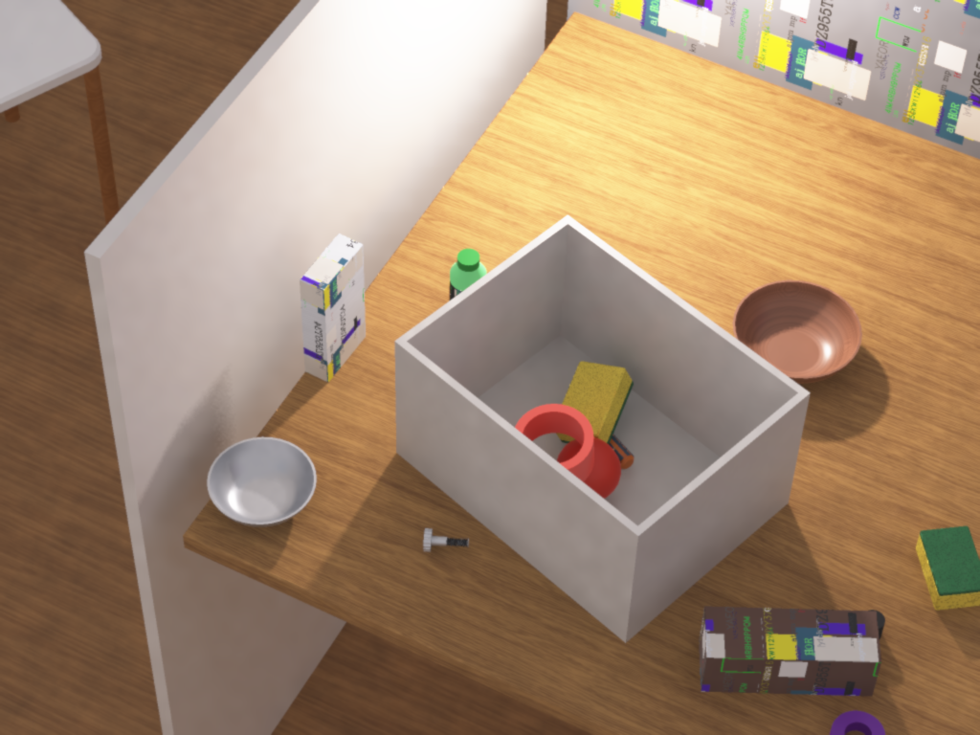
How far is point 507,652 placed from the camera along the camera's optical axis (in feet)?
9.359

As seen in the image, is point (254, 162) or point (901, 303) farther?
point (901, 303)

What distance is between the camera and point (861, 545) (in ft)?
9.724

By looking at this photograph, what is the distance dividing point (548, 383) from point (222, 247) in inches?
19.53

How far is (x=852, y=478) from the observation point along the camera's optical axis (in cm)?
302.9

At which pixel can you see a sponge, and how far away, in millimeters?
(949,567), 2900 millimeters

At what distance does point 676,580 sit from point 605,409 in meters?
0.257

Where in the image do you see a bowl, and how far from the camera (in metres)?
(799, 328), 3.181 metres

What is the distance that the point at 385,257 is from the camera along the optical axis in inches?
133.86

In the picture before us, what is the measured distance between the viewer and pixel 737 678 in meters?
2.798

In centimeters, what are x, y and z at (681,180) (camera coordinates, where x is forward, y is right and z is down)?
(335.8, 27.0, -26.3)

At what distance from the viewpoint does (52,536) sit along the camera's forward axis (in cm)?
398.0

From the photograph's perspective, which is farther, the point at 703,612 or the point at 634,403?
the point at 634,403

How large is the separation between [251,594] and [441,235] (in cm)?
59.4

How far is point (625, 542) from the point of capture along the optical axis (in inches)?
107.29

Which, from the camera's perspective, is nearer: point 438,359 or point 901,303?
point 438,359

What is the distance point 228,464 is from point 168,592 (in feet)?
0.796

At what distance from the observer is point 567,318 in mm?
3129

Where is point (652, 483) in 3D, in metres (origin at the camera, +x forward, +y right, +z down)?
(3.014, 0.205, 0.147)
